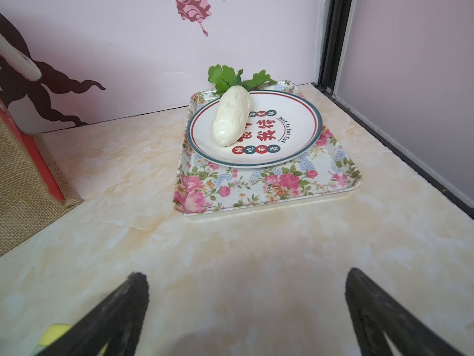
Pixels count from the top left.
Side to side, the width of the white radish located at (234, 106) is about 0.045 metres.
